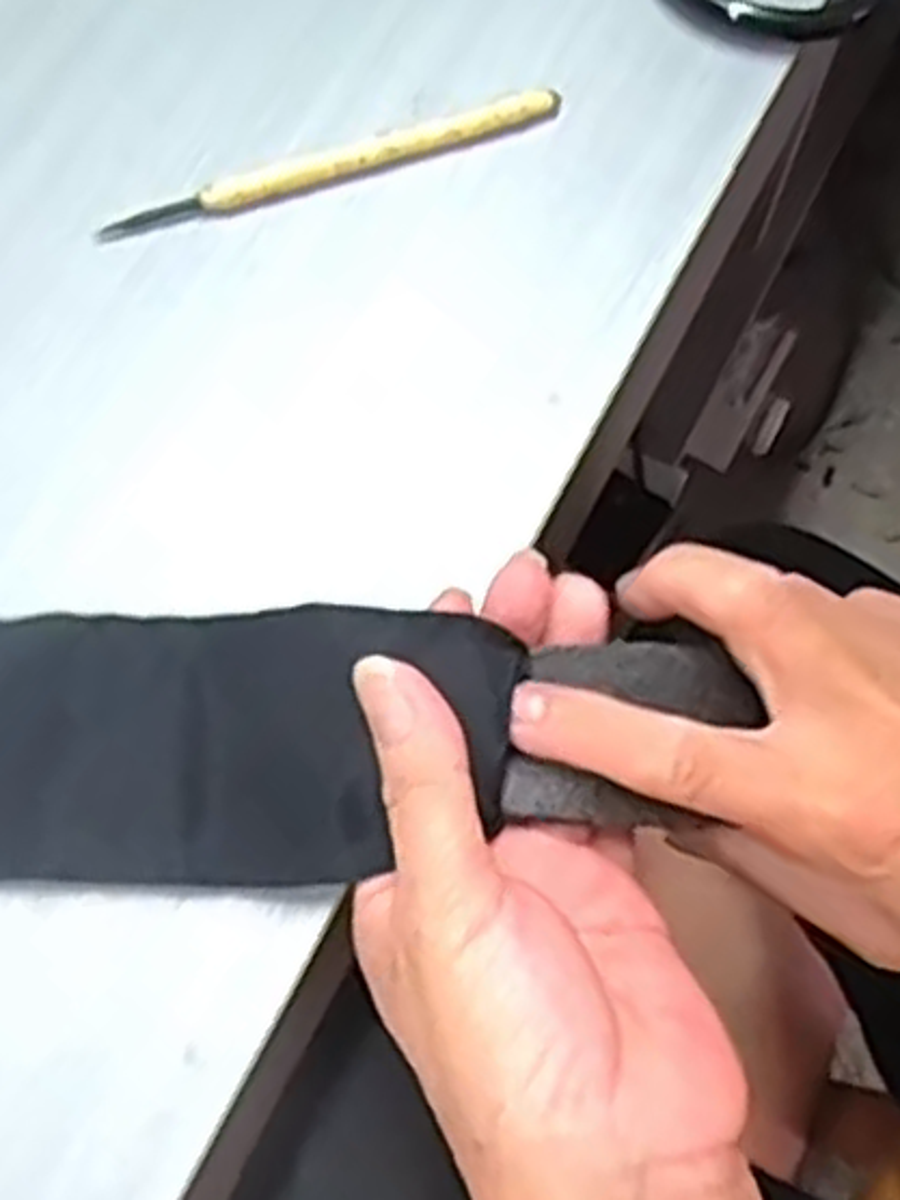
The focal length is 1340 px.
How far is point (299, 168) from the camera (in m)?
0.41
